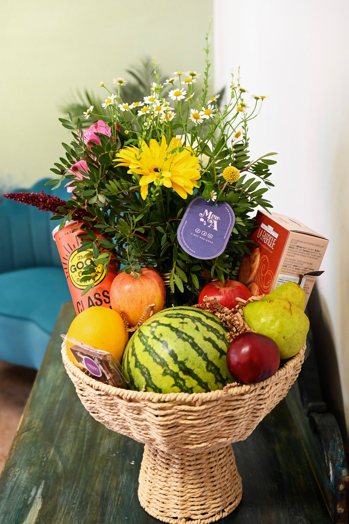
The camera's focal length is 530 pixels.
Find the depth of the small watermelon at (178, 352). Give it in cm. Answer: 67.7 centimeters
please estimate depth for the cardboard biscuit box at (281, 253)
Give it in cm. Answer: 77.5 centimeters
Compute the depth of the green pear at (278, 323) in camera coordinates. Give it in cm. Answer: 69.1 centimeters
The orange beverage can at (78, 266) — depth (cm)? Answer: 85.0 centimeters
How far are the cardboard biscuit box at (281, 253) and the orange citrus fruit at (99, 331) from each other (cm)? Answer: 28.7 centimeters
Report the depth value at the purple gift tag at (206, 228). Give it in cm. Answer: 76.5 centimeters
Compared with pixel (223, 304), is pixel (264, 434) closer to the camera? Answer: nope
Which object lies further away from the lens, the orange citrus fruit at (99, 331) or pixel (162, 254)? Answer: pixel (162, 254)
